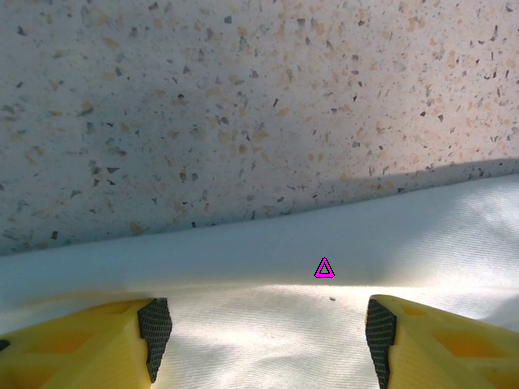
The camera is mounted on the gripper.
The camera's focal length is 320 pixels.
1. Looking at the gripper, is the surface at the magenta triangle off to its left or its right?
right
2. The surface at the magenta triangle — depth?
approx. 9.8 centimetres
